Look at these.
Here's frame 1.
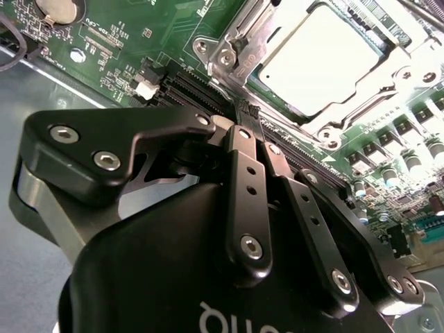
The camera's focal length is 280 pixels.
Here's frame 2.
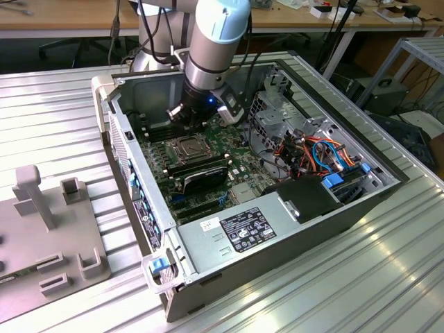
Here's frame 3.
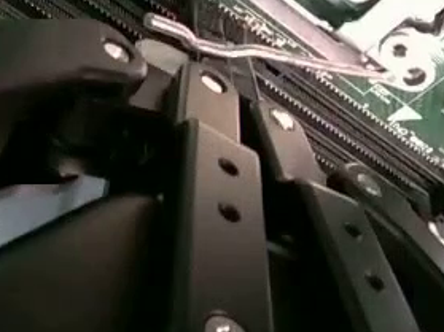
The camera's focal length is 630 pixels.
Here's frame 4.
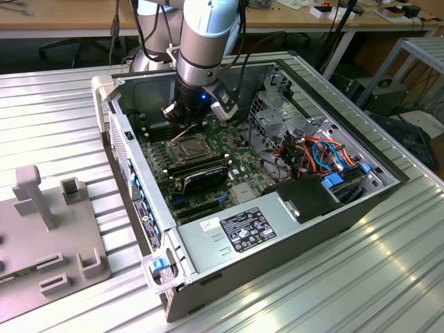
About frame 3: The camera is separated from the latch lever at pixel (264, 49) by 15.5 cm.
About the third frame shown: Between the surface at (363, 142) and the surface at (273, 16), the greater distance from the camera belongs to the surface at (363, 142).
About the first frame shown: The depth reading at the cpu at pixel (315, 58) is 12.5 cm.
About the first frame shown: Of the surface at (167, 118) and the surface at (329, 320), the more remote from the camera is the surface at (167, 118).
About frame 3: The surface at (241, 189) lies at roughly 9.7 cm from the camera.
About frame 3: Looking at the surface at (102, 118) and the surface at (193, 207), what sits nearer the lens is the surface at (193, 207).
